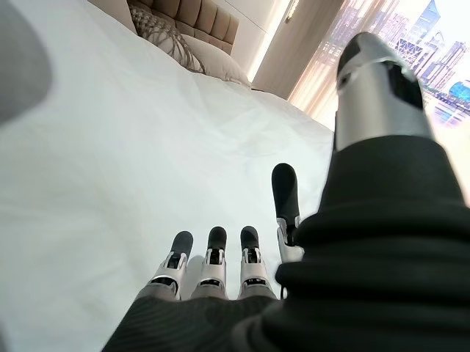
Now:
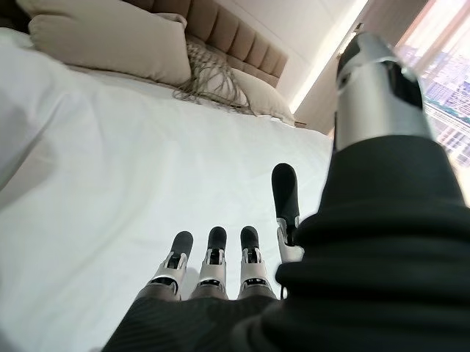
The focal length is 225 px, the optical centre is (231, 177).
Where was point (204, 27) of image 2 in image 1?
out of view
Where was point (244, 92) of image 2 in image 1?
[196, 57]
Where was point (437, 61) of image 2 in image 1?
[377, 20]
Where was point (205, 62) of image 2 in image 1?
[152, 27]
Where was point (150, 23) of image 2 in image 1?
out of view
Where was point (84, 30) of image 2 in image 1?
out of view
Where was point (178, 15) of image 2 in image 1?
out of view
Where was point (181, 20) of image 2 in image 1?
out of view
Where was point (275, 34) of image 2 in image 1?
out of view
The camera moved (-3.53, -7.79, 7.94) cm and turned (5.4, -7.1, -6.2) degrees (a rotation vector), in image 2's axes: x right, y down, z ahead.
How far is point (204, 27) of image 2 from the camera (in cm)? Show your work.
Same point in image 1: out of view, so can't triangulate
Depth by eye ~ 120.1 cm
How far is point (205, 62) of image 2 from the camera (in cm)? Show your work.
Same point in image 1: (152, 27)
Lens distortion: small
With the camera's turn undone = (152, 27) rotated by (-5.4, 7.1, 6.2) degrees = (200, 54)
Parallax in y = 54 - 62 = -8 px, too small to triangulate
Depth by eye ~ 105.3 cm
